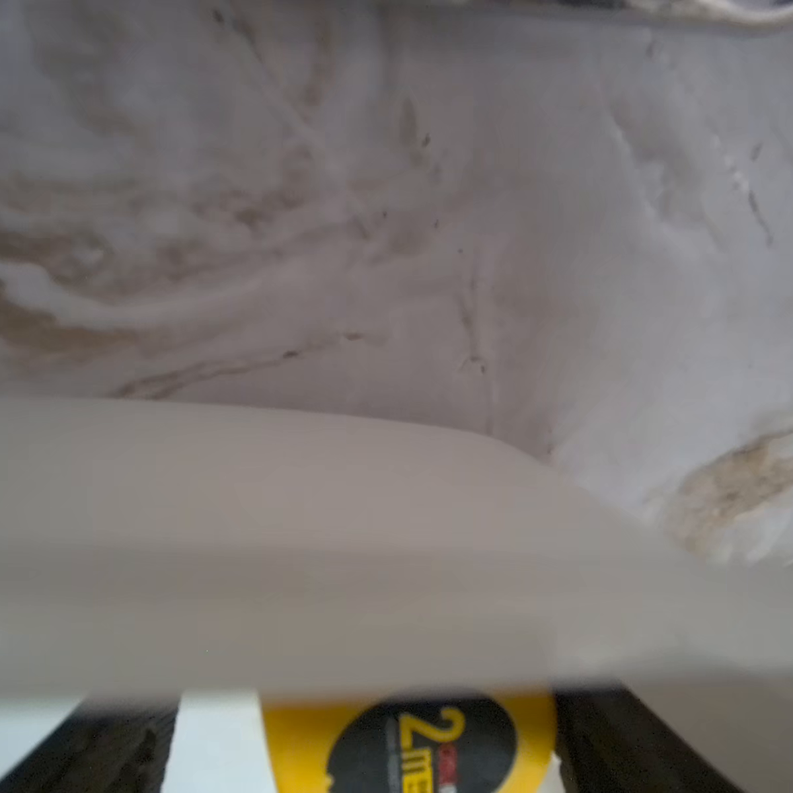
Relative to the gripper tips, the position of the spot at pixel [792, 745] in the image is lower.
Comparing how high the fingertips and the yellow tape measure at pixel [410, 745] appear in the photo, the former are higher.
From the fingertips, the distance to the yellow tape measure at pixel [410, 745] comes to 24 millimetres.
